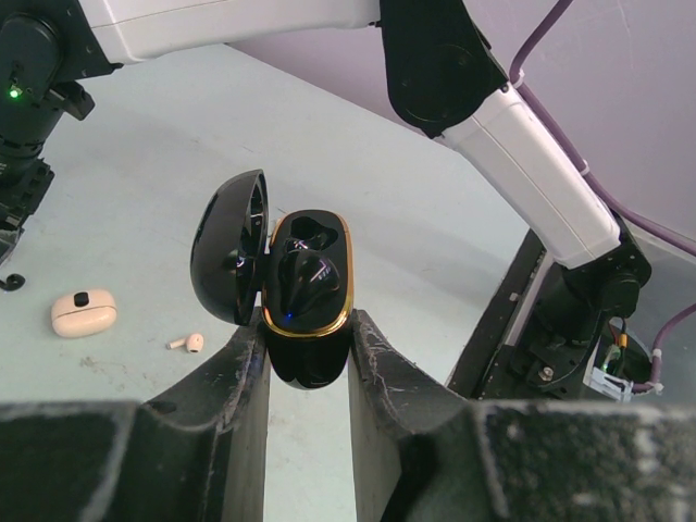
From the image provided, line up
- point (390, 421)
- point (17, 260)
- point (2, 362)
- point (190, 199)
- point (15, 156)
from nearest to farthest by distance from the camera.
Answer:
point (390, 421)
point (15, 156)
point (2, 362)
point (17, 260)
point (190, 199)

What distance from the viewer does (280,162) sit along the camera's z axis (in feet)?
2.126

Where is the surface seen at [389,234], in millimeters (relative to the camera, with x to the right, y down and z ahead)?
(51, -33, 590)

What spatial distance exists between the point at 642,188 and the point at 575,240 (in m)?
0.412

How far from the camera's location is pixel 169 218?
533 mm

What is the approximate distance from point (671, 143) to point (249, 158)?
1.894 feet

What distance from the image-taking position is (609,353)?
0.514 metres

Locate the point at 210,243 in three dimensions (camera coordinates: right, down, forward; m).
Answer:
(-0.034, -0.004, 0.113)

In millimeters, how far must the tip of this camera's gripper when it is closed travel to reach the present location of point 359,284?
373

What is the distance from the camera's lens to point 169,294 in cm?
45.9

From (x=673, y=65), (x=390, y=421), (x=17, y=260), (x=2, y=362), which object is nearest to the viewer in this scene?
(x=390, y=421)

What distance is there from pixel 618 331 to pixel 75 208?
0.626 metres

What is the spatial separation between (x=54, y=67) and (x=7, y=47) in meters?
0.029

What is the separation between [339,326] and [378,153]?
620 mm

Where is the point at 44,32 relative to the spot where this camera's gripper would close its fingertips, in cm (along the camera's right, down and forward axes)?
(-17.8, -16.0, 12.8)

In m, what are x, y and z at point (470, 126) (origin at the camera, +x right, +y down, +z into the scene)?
(0.081, -0.089, 0.315)

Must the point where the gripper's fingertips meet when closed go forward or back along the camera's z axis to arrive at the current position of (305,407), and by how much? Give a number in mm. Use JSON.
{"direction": "forward", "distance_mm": 259}

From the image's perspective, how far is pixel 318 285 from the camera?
0.122 metres

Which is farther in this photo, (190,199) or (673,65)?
(673,65)

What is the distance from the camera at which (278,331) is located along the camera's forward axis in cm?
11.8

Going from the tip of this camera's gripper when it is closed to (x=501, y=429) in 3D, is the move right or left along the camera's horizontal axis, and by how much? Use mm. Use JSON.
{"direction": "right", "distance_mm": 22}

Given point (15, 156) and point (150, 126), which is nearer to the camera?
point (15, 156)

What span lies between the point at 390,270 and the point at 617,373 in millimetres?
259

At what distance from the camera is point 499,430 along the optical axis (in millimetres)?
35

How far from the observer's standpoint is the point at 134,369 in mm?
398

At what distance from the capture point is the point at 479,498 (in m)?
0.039

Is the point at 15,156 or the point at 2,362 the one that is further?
the point at 2,362
